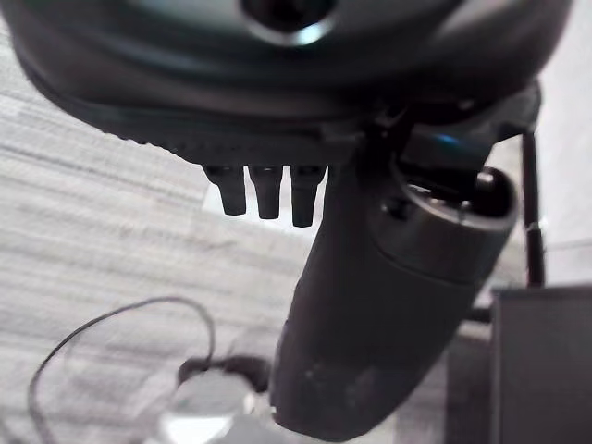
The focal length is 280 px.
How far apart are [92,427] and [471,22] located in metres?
0.73

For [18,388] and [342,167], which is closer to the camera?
[342,167]

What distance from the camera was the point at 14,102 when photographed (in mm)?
568

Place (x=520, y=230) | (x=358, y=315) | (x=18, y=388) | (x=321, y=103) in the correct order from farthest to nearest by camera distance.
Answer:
(x=520, y=230)
(x=18, y=388)
(x=358, y=315)
(x=321, y=103)

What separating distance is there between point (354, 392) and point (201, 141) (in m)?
0.09

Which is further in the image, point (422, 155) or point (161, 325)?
point (161, 325)

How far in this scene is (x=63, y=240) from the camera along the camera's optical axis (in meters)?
0.56

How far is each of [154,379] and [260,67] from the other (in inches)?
26.33

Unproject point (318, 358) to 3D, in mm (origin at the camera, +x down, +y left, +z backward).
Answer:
(34, -6, -75)

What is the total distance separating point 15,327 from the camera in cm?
49.7

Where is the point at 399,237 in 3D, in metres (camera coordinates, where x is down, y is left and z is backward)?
(0.001, -0.024, -0.064)

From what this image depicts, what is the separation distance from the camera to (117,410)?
0.53 metres

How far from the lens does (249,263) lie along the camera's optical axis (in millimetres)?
676

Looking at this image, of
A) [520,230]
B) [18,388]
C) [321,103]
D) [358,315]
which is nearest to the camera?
[321,103]

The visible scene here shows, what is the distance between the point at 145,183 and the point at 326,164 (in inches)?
26.31

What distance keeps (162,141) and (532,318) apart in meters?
0.61

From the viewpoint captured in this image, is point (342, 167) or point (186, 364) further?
point (186, 364)

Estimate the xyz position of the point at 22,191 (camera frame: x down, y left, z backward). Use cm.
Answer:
(-8.0, 54.2, -54.6)

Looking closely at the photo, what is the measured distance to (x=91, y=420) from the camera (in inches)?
20.06

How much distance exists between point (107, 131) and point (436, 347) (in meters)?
0.10

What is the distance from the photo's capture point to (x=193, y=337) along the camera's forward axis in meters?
0.60

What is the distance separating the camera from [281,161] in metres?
0.07

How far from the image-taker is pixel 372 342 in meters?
0.08
